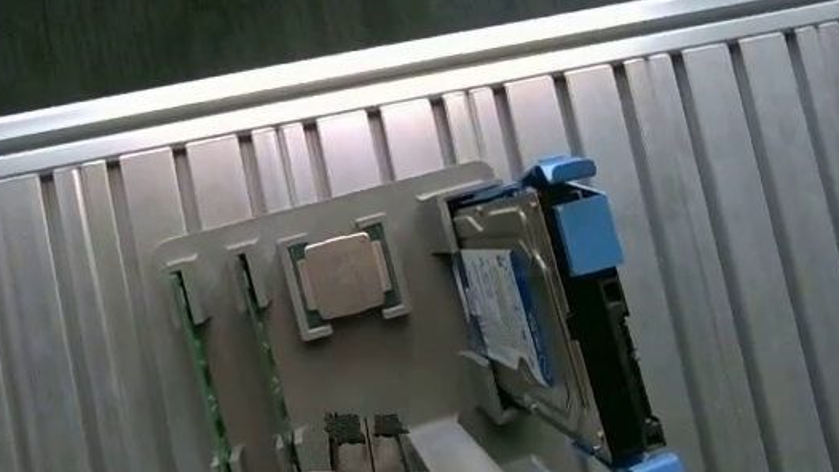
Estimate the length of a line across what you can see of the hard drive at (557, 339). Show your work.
True size: about 10.7 cm
Edge pixels: (515, 184), (588, 453)
Size in pixels = sqrt((588 - 515)^2 + (453 - 184)^2) = 279 px
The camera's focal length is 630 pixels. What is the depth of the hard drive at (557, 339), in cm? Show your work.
Depth = focal length * true size / size in pixels = 630 * 10.7 / 279 = 24.2 cm
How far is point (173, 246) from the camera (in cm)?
36.6
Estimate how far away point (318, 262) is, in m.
0.355
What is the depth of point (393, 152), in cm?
38.4
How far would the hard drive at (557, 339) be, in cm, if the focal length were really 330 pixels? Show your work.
Depth = focal length * true size / size in pixels = 330 * 10.7 / 279 = 12.7 cm
